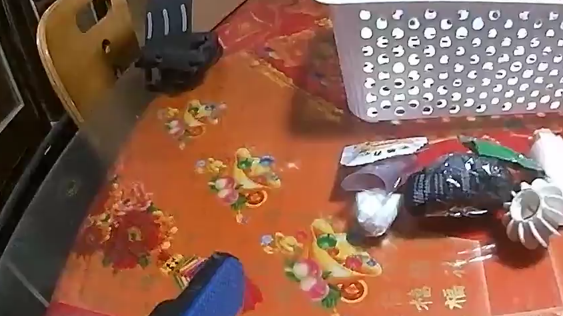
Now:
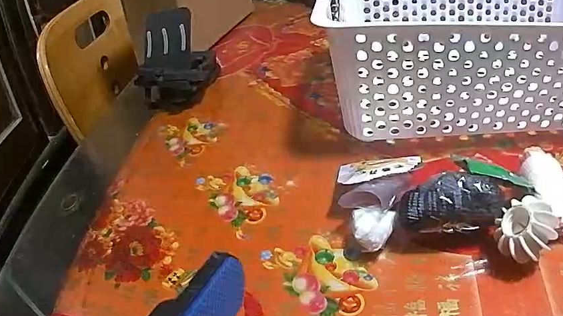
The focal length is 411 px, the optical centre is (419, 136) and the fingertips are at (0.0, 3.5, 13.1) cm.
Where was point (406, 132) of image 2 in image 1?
[412, 112]
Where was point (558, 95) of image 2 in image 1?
out of view
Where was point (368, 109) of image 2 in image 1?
[373, 89]
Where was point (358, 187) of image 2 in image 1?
[362, 169]
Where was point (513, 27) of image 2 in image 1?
[522, 4]
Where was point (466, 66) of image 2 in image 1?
[474, 45]
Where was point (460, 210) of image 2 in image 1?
[467, 193]
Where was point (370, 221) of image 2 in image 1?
[374, 204]
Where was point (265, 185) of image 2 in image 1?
[266, 167]
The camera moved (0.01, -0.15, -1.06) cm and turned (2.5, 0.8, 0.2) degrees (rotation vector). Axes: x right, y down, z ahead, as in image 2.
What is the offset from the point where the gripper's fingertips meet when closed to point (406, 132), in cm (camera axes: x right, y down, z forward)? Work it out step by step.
In image 1: (412, 112)
Lens distortion: small
With the camera's turn undone = (412, 112) rotated by (-2.5, -0.8, -0.2) degrees = (406, 130)
Parallax in y = 130 − 132 = -2 px, too small to triangulate
Depth ≈ 35.8 cm
Right of the camera = (x − centre x) × depth / focal length = (406 − 419) × 35.8 / 411 = -1.1 cm
Down from the camera = (y − centre y) × depth / focal length = (132 − 136) × 35.8 / 411 = -0.3 cm
Offset = (right, down, depth) − fingertips = (-1.1, -0.3, 35.8) − (0.0, 3.5, 13.1) = (-1.1, -3.8, 22.7) cm
Between the fingers? no
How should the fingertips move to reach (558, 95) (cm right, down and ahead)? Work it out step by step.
In image 1: out of view, so can't triangulate
Depth ≈ 34.3 cm
Right of the camera ≈ 12.2 cm
Down from the camera ≈ -3.6 cm
Offset = (right, down, depth) − fingertips = (12.2, -3.6, 34.3) − (0.0, 3.5, 13.1) = (12.2, -7.1, 21.2) cm
Between the fingers? no
